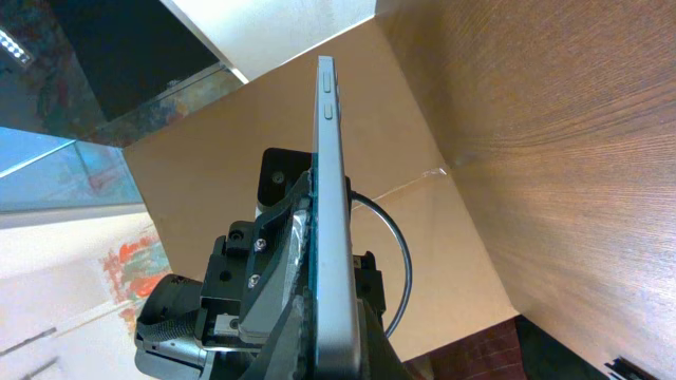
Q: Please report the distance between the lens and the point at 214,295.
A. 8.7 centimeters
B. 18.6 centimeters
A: B. 18.6 centimeters
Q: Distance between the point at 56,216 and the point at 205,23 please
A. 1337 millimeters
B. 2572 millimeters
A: A. 1337 millimeters
